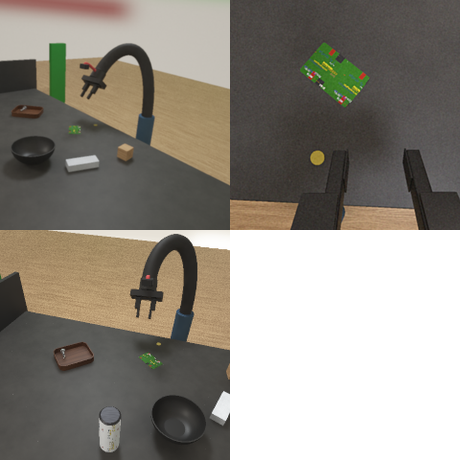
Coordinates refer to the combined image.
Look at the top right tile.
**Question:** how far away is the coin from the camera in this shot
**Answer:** 26.2 cm

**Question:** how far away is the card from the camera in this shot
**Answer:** 27.5 cm

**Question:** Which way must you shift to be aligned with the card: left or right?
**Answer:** Left

